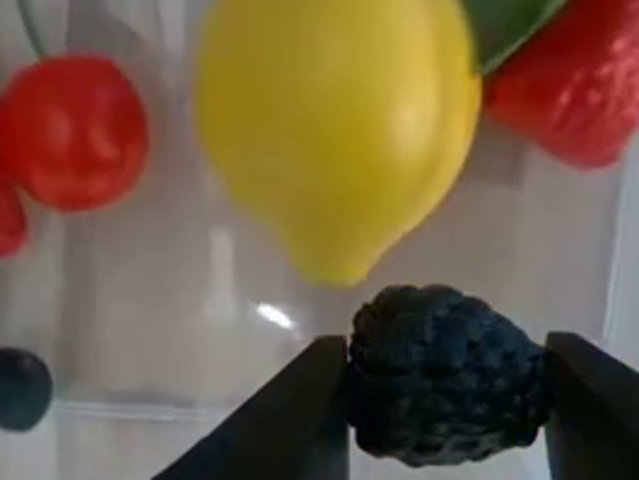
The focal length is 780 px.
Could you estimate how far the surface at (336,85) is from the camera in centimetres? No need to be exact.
11
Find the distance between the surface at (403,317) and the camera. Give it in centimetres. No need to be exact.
10
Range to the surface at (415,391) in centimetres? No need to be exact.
10
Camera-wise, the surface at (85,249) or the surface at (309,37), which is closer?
surface at (309,37)
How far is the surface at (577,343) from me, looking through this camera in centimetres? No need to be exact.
10
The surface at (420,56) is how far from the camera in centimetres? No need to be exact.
11
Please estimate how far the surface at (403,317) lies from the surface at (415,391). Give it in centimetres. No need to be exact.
1
